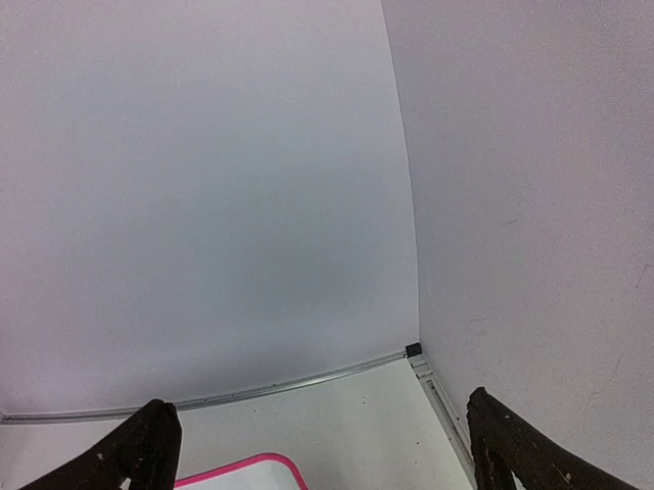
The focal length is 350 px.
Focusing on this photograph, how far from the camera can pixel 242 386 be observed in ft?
2.209

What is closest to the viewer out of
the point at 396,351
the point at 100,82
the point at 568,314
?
the point at 568,314

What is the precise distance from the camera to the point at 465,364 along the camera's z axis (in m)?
0.475

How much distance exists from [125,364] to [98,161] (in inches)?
16.08

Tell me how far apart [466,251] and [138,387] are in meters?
0.682

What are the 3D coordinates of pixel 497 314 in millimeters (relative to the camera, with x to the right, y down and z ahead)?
(203, 76, 363)

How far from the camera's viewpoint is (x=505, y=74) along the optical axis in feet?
0.823

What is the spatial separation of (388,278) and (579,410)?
417mm

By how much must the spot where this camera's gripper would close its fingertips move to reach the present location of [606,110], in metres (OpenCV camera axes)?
(0.177, -0.137, 0.064)

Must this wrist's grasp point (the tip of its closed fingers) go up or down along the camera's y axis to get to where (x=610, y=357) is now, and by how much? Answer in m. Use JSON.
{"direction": "down", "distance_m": 0.029}

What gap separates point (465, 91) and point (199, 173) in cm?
37.7

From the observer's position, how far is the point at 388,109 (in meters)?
0.498

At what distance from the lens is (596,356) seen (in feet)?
0.671

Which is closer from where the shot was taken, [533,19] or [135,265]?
[533,19]

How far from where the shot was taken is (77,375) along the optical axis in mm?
618

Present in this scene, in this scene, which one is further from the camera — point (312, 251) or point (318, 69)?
point (312, 251)

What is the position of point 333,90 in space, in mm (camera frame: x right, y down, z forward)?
(21, -228, 476)

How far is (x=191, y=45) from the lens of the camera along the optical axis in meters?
0.417

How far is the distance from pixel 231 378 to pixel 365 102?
0.562 meters

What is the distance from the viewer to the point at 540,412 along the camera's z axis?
0.286 metres

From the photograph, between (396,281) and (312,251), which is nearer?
(312,251)

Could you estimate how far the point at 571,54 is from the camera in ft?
0.556

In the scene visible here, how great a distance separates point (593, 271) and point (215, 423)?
65.1 cm

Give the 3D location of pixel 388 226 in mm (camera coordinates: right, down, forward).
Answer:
(116, -36, 578)

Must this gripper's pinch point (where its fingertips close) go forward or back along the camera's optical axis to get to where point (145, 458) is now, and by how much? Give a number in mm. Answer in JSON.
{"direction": "back", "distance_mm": 18}

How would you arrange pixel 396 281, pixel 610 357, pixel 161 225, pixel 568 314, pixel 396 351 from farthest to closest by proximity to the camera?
pixel 396 351, pixel 396 281, pixel 161 225, pixel 568 314, pixel 610 357

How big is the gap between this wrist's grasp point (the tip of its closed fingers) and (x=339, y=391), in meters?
0.581
